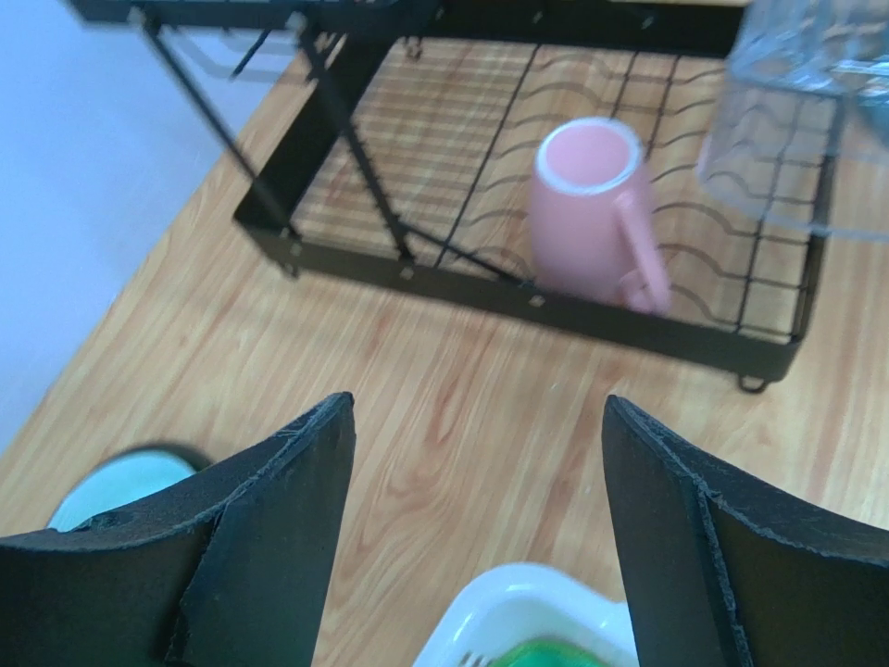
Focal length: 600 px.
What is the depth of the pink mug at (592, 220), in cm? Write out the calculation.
Real size ≈ 11.2 cm
Edges: (575, 118), (606, 303)
Size in pixels = √((606 - 575)² + (303 - 118)²) = 188 px
Depth = focal length × real size / size in pixels = 600 × 11.2 / 188 = 35.7 cm
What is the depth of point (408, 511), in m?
0.40
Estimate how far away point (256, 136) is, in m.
0.60
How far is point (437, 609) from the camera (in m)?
0.36
